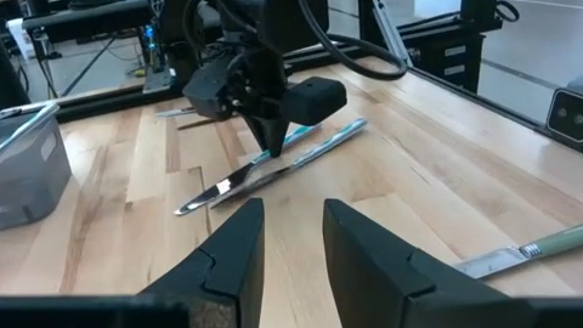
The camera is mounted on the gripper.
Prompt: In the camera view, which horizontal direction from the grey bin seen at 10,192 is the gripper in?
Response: right

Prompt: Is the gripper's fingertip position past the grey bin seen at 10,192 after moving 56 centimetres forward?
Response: Yes

